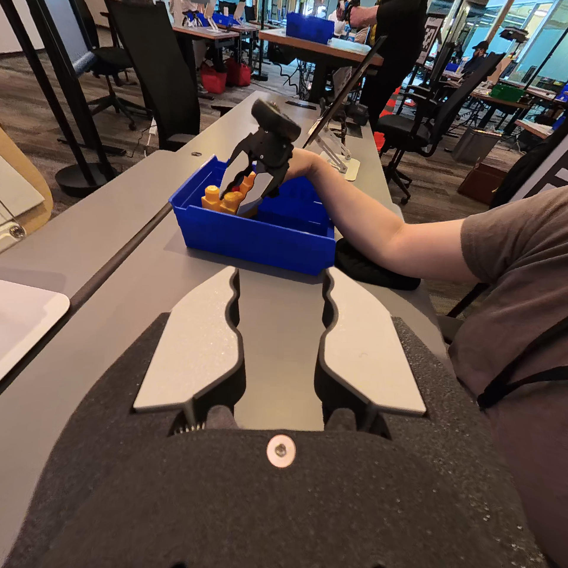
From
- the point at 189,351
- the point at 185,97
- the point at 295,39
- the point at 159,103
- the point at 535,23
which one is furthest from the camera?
the point at 535,23

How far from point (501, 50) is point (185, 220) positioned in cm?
655.3

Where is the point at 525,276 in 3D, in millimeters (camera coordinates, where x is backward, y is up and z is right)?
(-309, 10, 313)

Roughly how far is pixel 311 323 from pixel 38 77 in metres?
2.000

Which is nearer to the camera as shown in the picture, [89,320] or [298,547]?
[298,547]

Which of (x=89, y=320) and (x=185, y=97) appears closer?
(x=89, y=320)

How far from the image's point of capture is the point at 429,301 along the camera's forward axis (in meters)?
0.476

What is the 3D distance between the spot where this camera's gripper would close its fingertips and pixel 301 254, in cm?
28.6

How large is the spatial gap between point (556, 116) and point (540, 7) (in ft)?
6.808

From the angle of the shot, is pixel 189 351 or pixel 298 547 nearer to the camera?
pixel 298 547

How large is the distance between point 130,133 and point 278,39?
1.838m

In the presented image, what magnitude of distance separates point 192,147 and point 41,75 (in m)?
1.239

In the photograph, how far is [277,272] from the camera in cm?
46.2

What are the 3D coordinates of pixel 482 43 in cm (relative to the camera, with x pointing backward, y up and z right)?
(-406.0, 409.0, 338.4)

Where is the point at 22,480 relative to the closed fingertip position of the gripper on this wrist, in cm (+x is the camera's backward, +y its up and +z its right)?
(-8.0, -19.3, -24.6)

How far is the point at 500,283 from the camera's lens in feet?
1.130

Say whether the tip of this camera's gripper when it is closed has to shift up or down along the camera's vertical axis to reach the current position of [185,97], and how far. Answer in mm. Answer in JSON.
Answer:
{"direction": "up", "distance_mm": 964}

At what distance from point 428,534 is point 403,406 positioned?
2.6 cm

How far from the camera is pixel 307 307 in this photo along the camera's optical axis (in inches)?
16.39

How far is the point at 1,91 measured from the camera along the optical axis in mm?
2638

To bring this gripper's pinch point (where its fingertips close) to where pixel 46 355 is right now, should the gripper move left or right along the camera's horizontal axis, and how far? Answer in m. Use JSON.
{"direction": "left", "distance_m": 0.296}

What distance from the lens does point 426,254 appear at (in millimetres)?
414

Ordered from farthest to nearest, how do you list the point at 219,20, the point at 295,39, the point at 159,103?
the point at 219,20
the point at 295,39
the point at 159,103

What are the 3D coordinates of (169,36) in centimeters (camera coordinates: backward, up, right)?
(-113.2, 117.5, -54.4)

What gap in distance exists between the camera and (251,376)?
32.3cm

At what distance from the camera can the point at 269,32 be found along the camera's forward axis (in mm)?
1430

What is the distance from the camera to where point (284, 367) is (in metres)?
0.339
